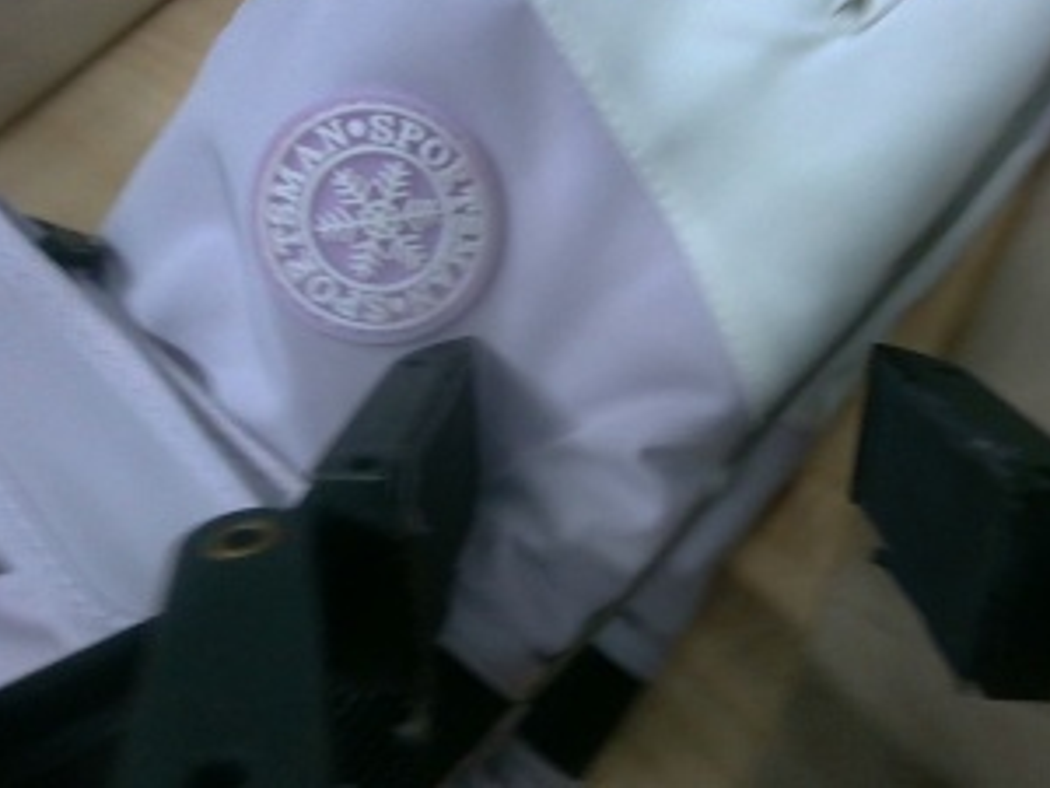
(1) Need depth of the round snowflake badge at (376, 215) from the camera. Reply in plain English.
Solution: Close to 10 centimeters.
(2) For a 2 centimeters opening, is the round snowflake badge at (376, 215) narrow enough?
Solution: nope
